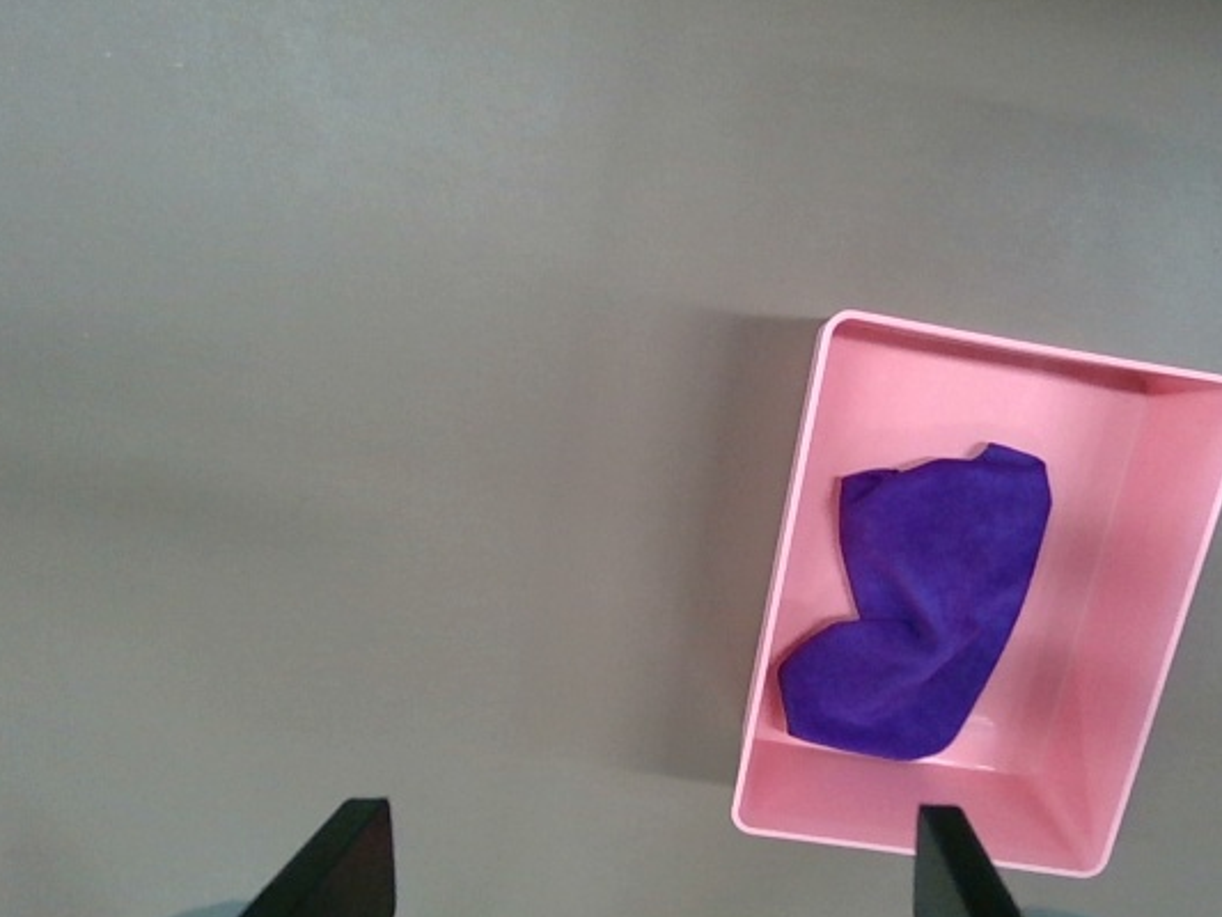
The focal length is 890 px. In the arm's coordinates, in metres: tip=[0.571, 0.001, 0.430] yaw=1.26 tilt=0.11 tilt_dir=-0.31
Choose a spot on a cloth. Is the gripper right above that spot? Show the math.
Cloth: pixel (943, 533)
Where the gripper would land: (699, 444)
Offset right in the image ≈ 0.156 m
Offset up in the image ≈ -0.057 m
Image right, in the arm's axes = (cos(yaw), sin(yaw)) = (cos(1.26), sin(1.26)) = (0.306, 0.952)
Image up, in the arm's axes = (-sin(yaw), cos(yaw)) = (-0.952, 0.306)
Move = offset right × image right + offset up × image up = 0.156 × (0.306, 0.952) + (-0.057) × (-0.952, 0.306) = (0.102, 0.131) m
New position = tip + move = (0.571, 0.001) + (0.102, 0.131) = (0.673, 0.132) m
Length of the move = √(0.102² + 0.131²) = 0.166 m
Lined up (within 0.02 m)? 0.166 ≥ 0.02, so no
